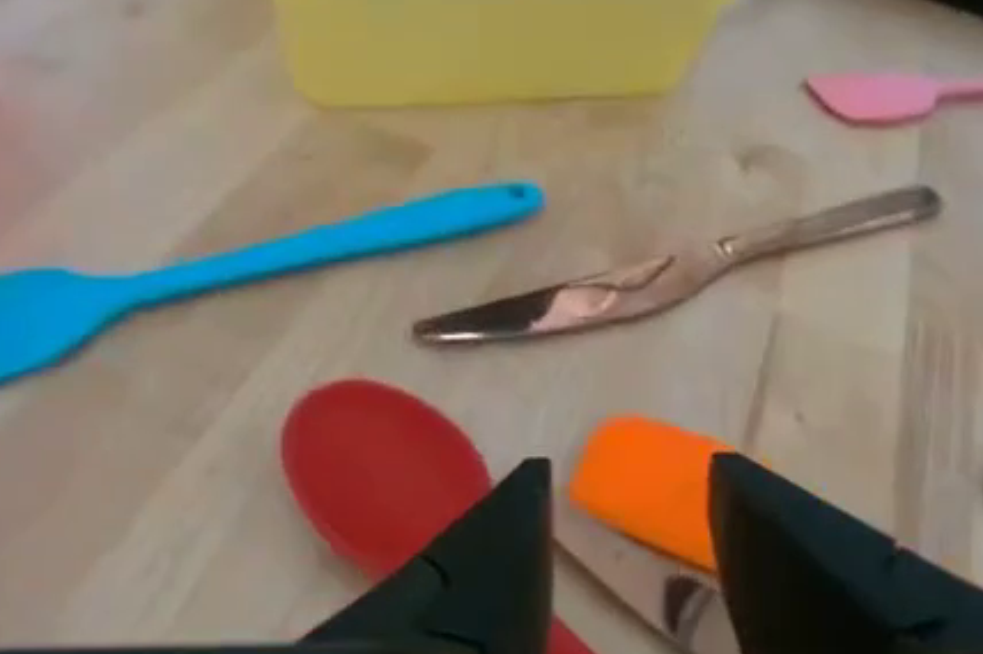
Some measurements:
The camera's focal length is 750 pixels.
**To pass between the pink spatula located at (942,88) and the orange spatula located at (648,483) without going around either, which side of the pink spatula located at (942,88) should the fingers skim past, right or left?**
left

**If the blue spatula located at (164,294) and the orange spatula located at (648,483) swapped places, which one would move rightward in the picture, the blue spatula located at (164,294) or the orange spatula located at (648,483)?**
the blue spatula

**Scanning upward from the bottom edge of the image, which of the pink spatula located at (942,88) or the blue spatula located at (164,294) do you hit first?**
the blue spatula

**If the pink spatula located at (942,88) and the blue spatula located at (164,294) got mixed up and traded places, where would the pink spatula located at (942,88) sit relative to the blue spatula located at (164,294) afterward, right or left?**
left

